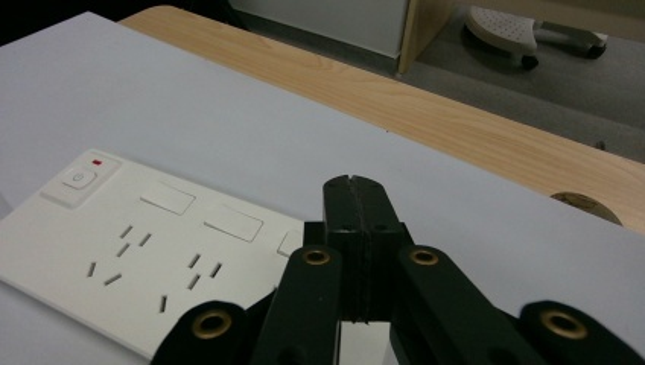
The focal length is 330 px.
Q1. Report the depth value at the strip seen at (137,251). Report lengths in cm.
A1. Approximately 16.7 cm.

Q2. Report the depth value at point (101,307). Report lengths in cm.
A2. Approximately 14.9 cm.

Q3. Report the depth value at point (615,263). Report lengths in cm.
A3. Approximately 18.6 cm.

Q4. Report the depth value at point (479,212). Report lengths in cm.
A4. Approximately 21.0 cm.

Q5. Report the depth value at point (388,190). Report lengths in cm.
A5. Approximately 22.2 cm.

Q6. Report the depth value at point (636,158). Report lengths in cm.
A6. Approximately 110.3 cm.

